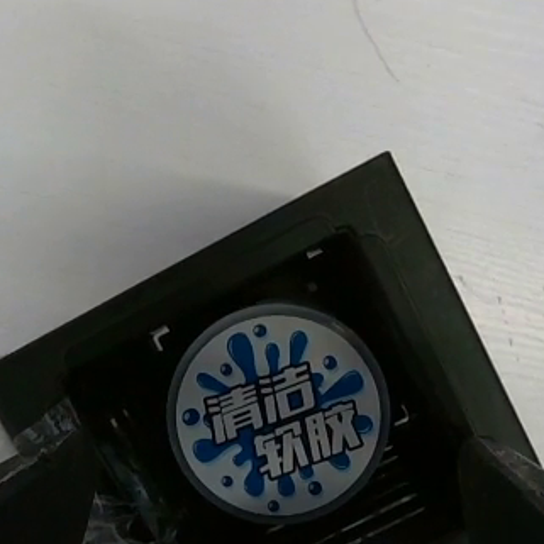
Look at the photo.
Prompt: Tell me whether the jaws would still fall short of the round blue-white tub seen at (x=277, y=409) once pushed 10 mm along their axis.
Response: yep

